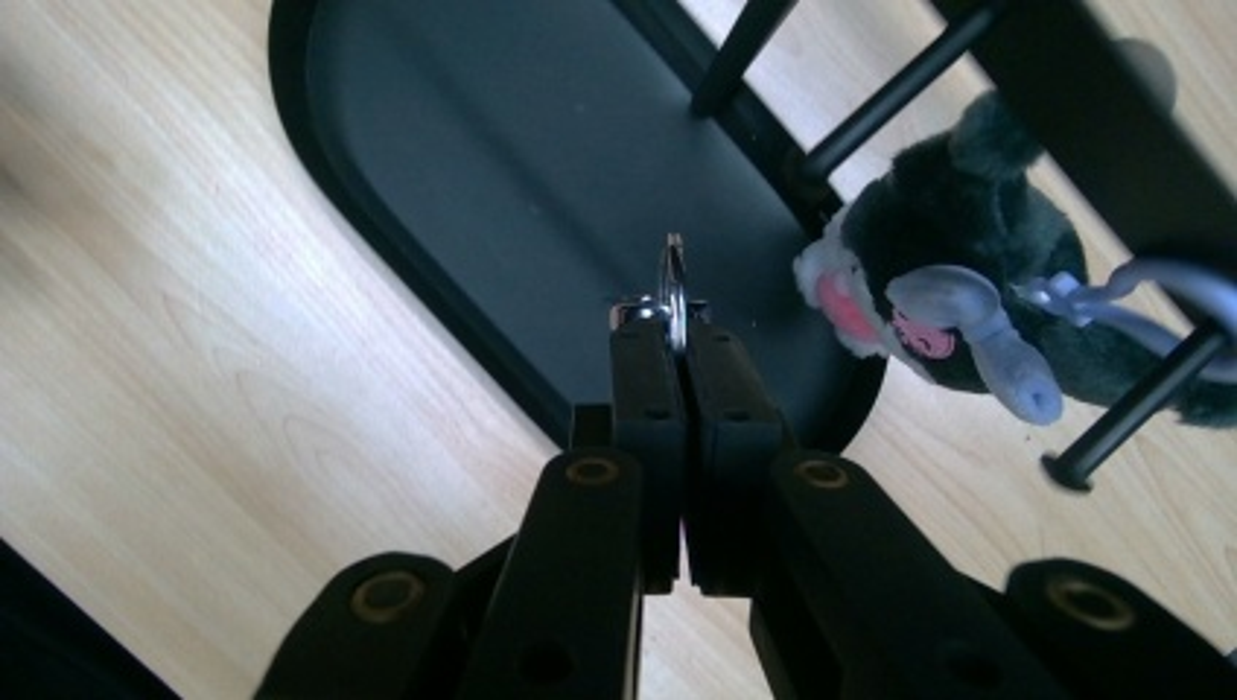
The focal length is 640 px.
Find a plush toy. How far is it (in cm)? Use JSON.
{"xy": [937, 269], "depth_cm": 16.1}
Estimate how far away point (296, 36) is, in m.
0.270
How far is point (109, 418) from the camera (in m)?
0.291
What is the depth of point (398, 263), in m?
0.284
